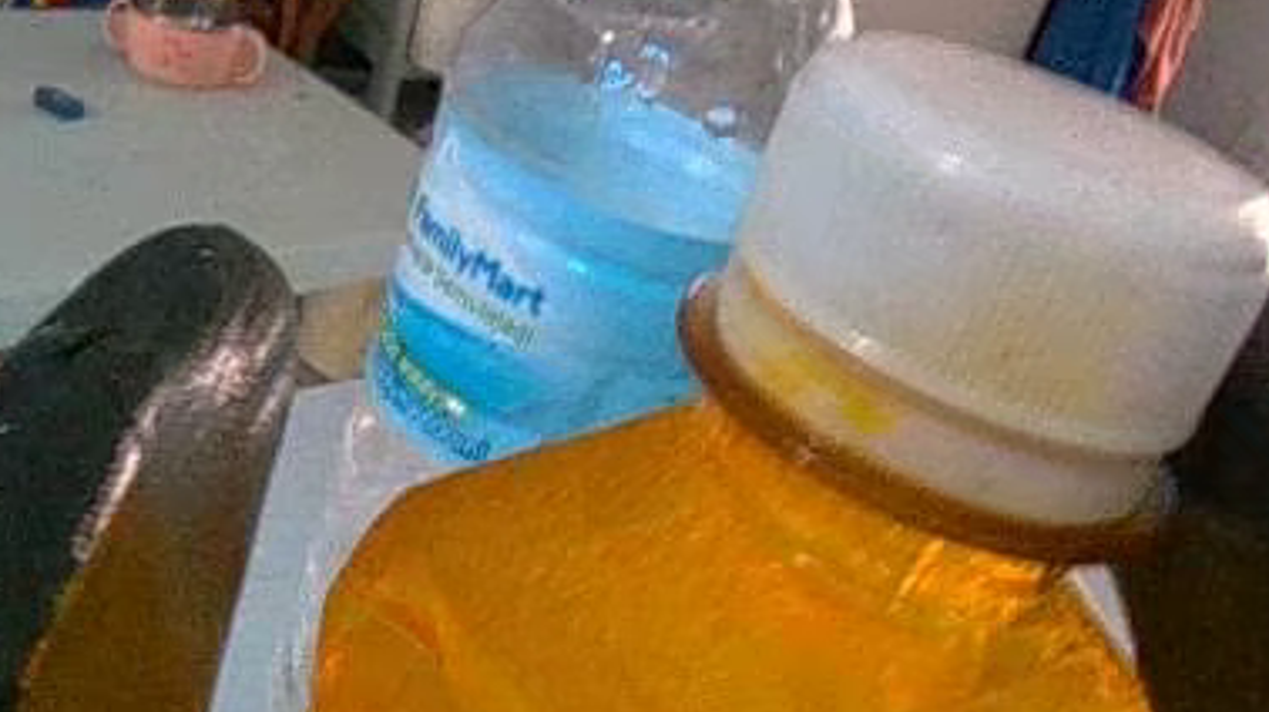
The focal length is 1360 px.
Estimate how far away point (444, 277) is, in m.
0.217
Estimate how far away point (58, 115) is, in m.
1.138
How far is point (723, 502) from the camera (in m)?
0.080
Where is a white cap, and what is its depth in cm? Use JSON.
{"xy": [1025, 253], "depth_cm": 6.8}
